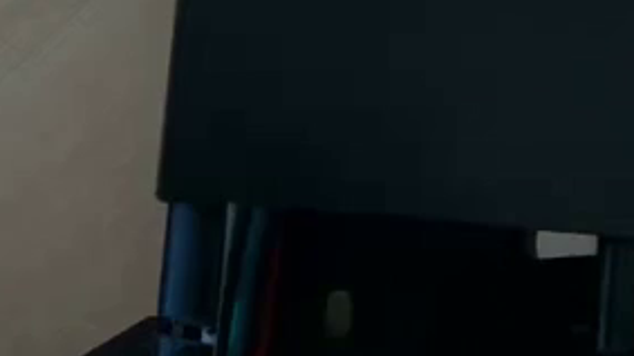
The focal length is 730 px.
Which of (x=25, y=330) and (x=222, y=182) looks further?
(x=25, y=330)

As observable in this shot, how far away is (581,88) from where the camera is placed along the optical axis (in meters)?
0.077

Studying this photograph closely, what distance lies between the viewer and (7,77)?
0.115 meters

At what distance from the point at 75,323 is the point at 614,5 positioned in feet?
0.285

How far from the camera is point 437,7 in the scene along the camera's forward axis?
7.7cm

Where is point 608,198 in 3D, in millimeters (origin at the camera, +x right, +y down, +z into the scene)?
(30, 2, 76)

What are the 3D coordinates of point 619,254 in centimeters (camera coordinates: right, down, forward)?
(3.3, 0.8, 7.9)

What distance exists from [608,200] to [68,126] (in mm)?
81

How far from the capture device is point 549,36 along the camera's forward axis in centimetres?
7.7

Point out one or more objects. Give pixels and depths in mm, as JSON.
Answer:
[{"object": "flat black cover", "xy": [437, 21], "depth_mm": 77}]

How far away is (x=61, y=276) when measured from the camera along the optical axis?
0.112 meters

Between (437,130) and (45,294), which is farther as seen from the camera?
(45,294)

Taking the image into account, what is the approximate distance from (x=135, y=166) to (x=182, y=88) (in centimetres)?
4.3

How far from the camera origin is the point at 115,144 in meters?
0.116

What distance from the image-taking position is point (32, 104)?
11.5 centimetres

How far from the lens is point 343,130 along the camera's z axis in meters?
0.076

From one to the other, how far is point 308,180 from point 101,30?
6.0 centimetres

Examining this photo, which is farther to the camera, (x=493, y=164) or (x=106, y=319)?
(x=106, y=319)
